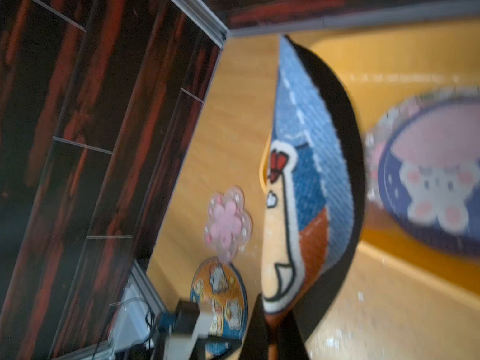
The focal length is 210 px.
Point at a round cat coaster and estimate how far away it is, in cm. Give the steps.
Location: (471, 161)
Endpoints: (470, 95), (470, 254)
Apparent size = 254 - 95 = 159 px
True size: about 17.4 cm
Depth = focal length * true size / apparent size = 210 * 17.4 / 159 = 23.0 cm
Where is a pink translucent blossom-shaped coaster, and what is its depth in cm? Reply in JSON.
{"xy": [228, 230], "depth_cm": 46.6}
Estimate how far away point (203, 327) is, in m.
0.287
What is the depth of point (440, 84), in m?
0.281
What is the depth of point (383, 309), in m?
0.277
